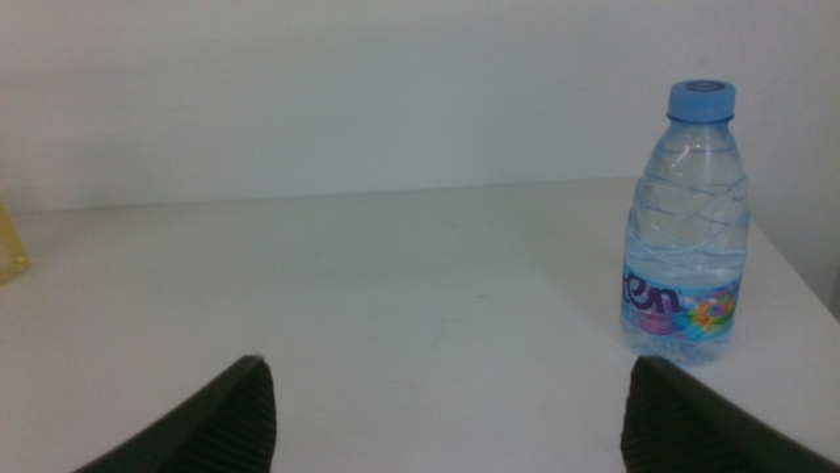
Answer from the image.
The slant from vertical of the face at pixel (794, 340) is 90 deg.
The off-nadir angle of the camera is 64 deg.
